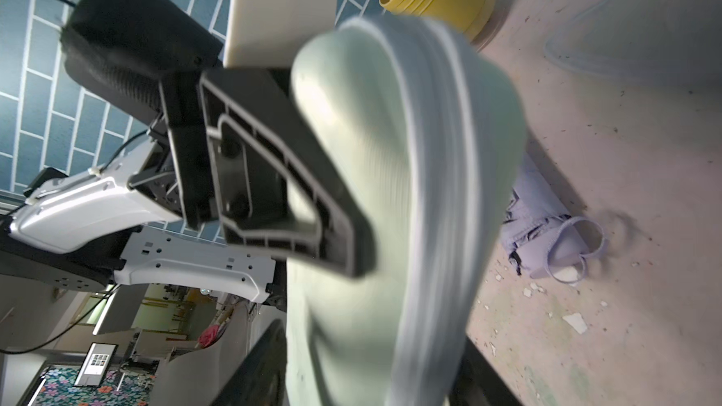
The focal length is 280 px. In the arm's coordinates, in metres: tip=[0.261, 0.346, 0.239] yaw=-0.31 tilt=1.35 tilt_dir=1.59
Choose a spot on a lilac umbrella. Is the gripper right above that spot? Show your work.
Lilac umbrella: pixel (549, 230)
Spot straight below the gripper: (622, 381)
Error right in the picture ≈ 0.008 m (measured in the arm's xy plane; from this camera angle, the point appears left of the landing spot)
Error up in the picture ≈ 0.098 m
Picture right, in the arm's axes = (cos(yaw), sin(yaw)) = (cos(-0.31), sin(-0.31)) = (0.952, -0.305)
Picture up, in the arm's axes = (-sin(yaw), cos(yaw)) = (0.305, 0.952)
Move = error right × picture right + error up × picture up = 0.008 × (0.952, -0.305) + 0.098 × (0.305, 0.952) = (0.038, 0.091) m
New position = tip + move = (0.261, 0.346) + (0.038, 0.091) = (0.299, 0.437) m
Distance to move = √(0.038² + 0.091²) = 0.099 m
Lined up (within 0.02 m)? 0.099 ≥ 0.02, so no
